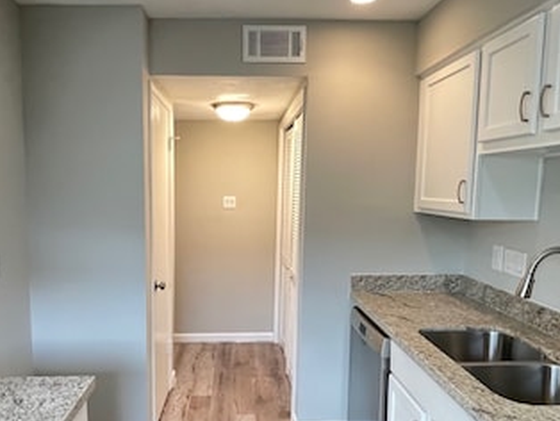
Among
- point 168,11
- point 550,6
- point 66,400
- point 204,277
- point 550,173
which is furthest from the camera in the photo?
point 204,277

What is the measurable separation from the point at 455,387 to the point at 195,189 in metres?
3.52

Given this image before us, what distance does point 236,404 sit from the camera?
3439mm

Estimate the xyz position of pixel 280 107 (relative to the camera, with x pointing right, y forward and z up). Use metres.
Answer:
(-0.01, 3.99, 0.82)

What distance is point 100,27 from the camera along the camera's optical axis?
8.41 ft

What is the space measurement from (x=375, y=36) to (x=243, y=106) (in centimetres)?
100

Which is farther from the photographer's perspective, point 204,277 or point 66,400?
point 204,277

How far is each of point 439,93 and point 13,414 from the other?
94.6 inches

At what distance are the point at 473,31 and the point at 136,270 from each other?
2.04 m

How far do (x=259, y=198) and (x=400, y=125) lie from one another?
2.09 metres

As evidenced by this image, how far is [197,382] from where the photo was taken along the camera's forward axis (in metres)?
3.80

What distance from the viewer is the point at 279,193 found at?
4.53m

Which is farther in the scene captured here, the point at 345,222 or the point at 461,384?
the point at 345,222

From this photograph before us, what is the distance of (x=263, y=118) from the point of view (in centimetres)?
462

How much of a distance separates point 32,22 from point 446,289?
277cm

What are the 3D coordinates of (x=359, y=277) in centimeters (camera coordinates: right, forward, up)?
(47, 291, -41)

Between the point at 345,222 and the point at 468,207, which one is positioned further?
the point at 345,222

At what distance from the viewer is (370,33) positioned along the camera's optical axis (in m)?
2.87

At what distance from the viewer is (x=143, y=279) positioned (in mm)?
2629

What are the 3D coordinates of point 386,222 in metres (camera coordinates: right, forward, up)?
(0.62, 2.92, -0.08)

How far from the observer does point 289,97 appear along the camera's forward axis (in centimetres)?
347

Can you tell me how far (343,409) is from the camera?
299 centimetres

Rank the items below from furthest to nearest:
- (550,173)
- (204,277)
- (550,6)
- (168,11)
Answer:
(204,277) → (168,11) → (550,173) → (550,6)
